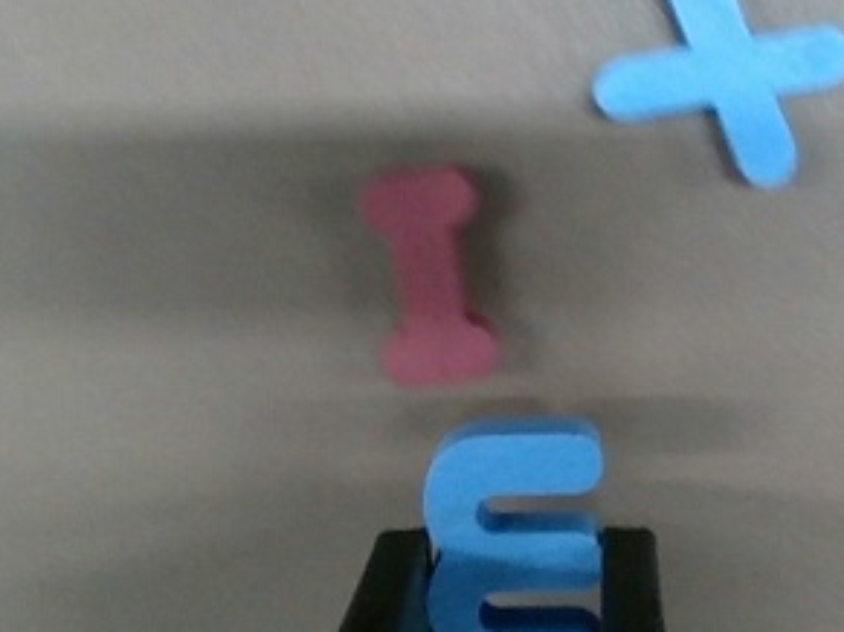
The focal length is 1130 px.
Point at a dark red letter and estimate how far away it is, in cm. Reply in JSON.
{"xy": [433, 273], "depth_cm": 16.4}
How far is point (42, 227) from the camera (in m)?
0.169
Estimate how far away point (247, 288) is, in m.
0.171
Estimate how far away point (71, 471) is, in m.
0.173
